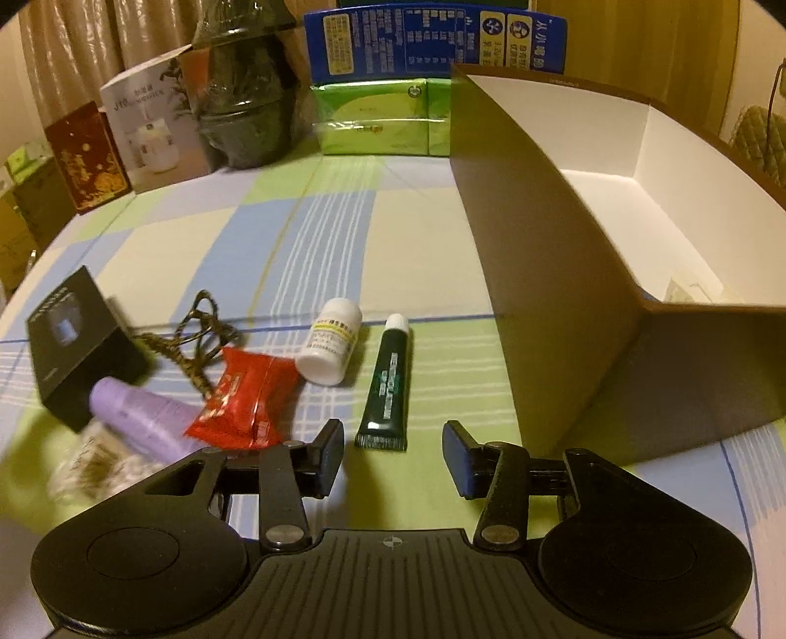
> Please give distance of the blue pack at (380, 41) from the small white bottle at (323, 360). Round it. Don't use digits.
thirty-four centimetres
> how far is the white cap at (397, 320) from the purple tube at (151, 422) in real life
Round it. Don't use digits.
fifteen centimetres
> Could you tell me how long the small white bottle is in the real world? Round it. Don't use digits.
five centimetres
> I'd like to know which is nearer the camera: the small white bottle or the blue pack.
the small white bottle
